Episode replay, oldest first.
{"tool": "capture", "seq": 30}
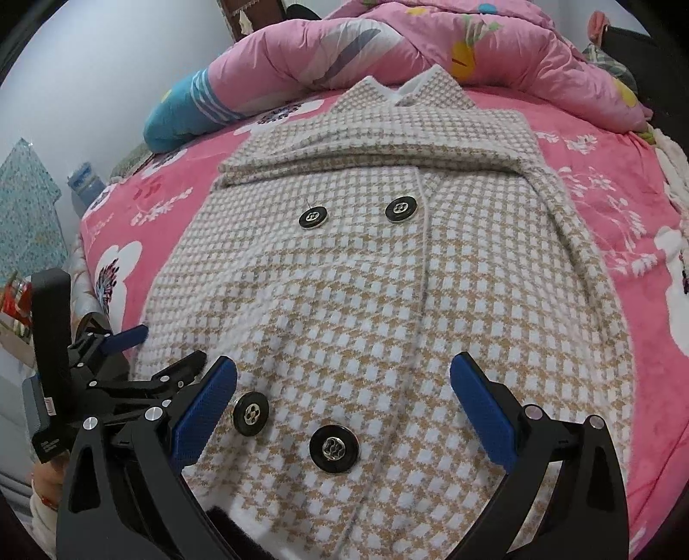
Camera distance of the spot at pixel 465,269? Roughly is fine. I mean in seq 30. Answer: Around 158 mm.
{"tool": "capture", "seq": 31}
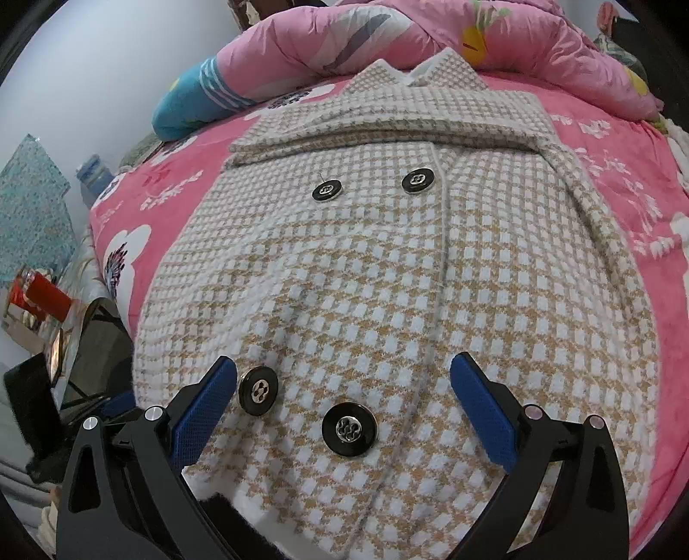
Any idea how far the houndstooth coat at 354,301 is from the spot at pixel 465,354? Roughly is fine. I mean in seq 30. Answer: Just about 80 mm.
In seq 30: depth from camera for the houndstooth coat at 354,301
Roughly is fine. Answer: I'd say 166 mm.
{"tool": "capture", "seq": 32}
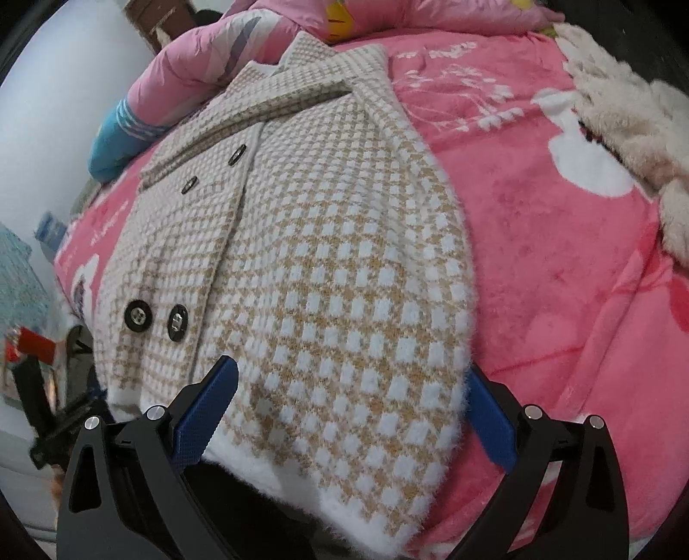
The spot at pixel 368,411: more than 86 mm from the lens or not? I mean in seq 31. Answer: Yes.
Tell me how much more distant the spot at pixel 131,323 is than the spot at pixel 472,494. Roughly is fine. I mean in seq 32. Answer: 87 mm.
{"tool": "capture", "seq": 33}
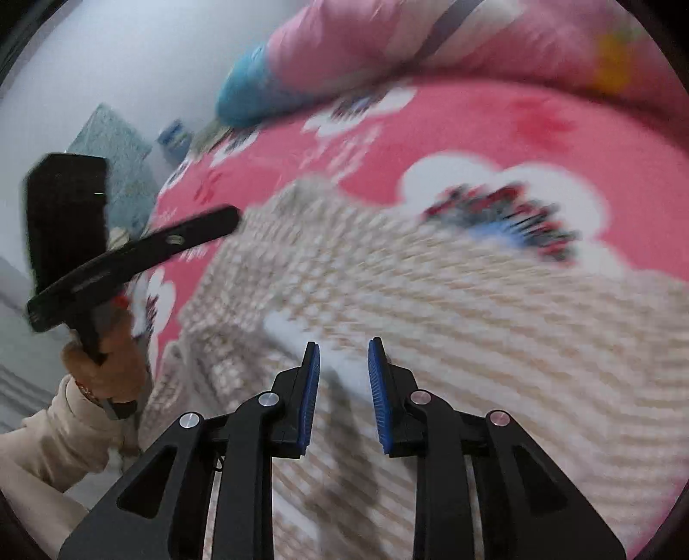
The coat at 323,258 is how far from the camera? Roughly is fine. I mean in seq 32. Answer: About 127 mm.
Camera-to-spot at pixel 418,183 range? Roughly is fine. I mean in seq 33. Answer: 234 mm from the camera.
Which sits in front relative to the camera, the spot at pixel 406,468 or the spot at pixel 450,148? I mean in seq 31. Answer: The nearer one is the spot at pixel 406,468.
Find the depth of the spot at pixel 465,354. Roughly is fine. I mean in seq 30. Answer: 103 mm from the camera.
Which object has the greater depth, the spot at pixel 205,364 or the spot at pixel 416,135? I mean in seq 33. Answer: The spot at pixel 416,135, I'd say.
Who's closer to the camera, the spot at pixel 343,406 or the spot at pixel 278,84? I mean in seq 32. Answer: Closer: the spot at pixel 343,406
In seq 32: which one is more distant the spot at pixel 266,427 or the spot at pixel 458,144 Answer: The spot at pixel 458,144, by depth.
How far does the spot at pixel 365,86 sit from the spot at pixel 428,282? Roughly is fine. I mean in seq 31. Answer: approx 407 mm
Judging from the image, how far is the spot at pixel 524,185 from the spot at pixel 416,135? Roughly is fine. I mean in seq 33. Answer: About 156 mm, straight-line.
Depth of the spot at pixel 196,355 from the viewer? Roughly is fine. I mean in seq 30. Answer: Looks like 174 mm.
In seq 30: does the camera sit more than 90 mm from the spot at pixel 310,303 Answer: Yes.
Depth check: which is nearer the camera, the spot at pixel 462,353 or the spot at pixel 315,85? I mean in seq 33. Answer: The spot at pixel 462,353, it seems.
